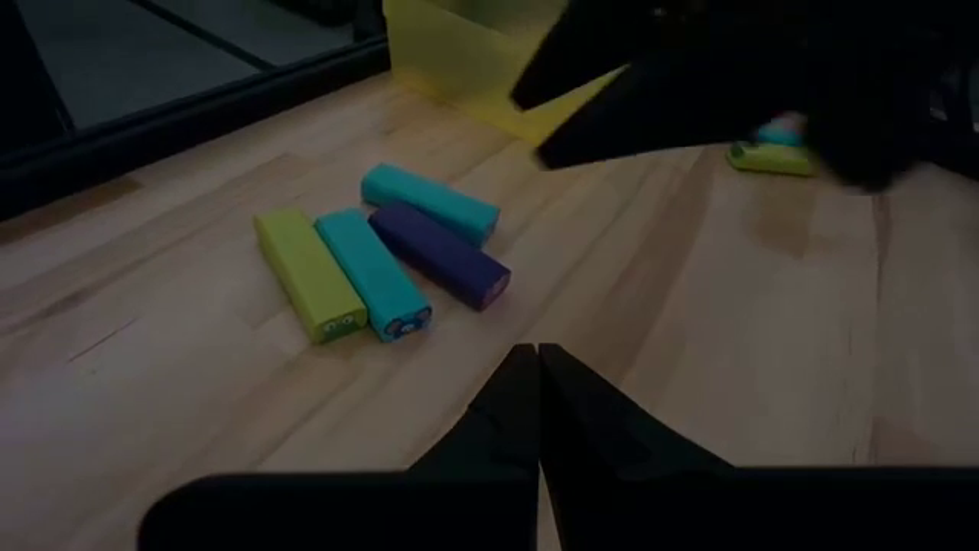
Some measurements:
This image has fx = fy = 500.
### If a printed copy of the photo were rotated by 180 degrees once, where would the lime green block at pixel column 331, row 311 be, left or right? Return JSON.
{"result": "right"}

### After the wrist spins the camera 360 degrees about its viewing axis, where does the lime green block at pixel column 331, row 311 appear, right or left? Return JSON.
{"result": "left"}

